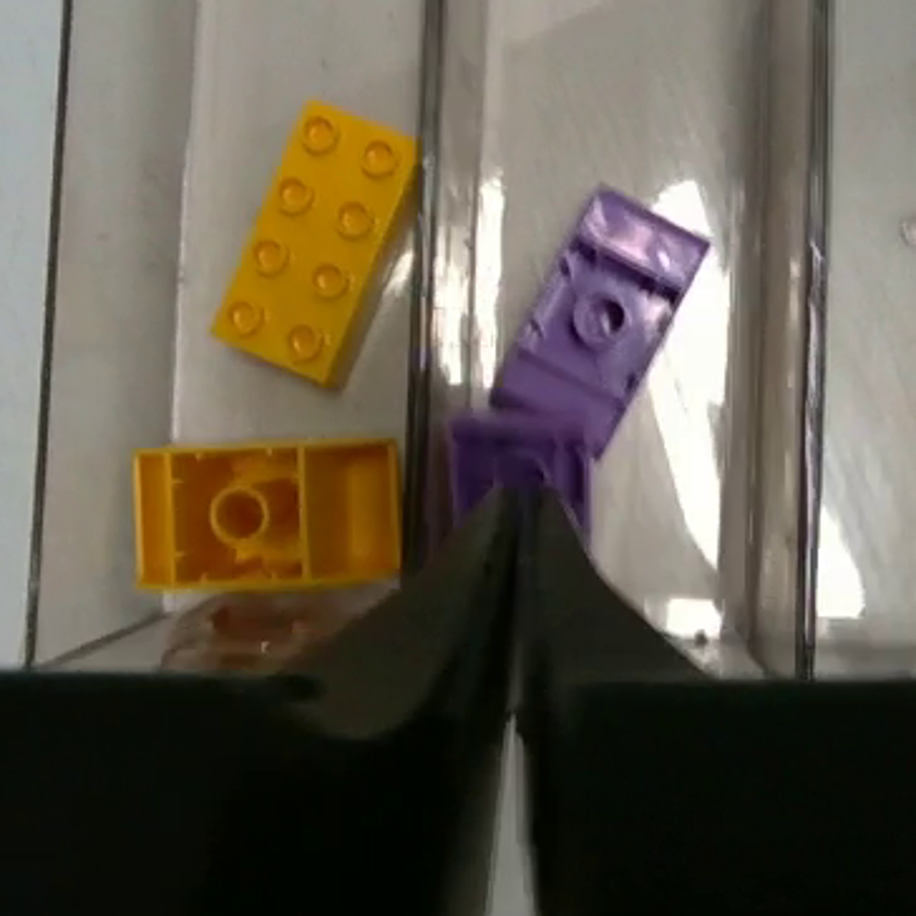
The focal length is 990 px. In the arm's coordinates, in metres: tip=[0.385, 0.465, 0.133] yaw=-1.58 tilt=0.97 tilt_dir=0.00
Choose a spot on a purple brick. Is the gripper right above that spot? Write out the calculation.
Purple brick: pixel (595, 330)
Spot straight below the gripper: (548, 501)
Error right in the image ≈ 0.013 m
Error up in the image ≈ 0.041 m
Image right, in the arm's axes = (cos(yaw), sin(yaw)) = (cos(-1.58), sin(-1.58)) = (-0.009, -1.000)
Image up, in the arm's axes = (-sin(yaw), cos(yaw)) = (1.000, -0.009)
Move = error right × image right + error up × image up = 0.013 × (-0.009, -1.000) + 0.041 × (1.000, -0.009) = (0.041, -0.013) m
Goal = tip + move = (0.385, 0.465) + (0.041, -0.013) = (0.426, 0.452) m
Length of the move = √(0.041² + (-0.013)²) = 0.043 m
Lined up (within 0.02 m)? 0.043 ≥ 0.02, so no
